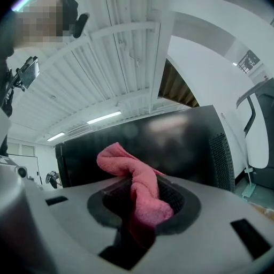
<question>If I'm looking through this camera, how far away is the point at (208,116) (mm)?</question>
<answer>146 millimetres.</answer>
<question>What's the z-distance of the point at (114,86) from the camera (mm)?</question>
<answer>1959 millimetres.</answer>
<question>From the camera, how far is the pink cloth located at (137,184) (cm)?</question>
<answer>8.1 centimetres.</answer>
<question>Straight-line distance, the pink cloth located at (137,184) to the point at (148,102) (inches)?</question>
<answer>131.5 inches.</answer>
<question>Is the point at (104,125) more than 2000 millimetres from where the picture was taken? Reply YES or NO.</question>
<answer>YES.</answer>
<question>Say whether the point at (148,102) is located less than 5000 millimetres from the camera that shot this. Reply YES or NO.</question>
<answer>YES.</answer>
